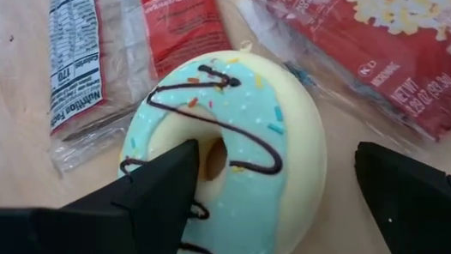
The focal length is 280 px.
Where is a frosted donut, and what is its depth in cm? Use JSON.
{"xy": [228, 97], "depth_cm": 9.3}
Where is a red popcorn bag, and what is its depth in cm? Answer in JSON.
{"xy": [393, 19], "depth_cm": 10.8}
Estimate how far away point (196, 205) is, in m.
0.093
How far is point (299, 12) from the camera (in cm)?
12.2
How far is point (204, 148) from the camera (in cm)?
10.3
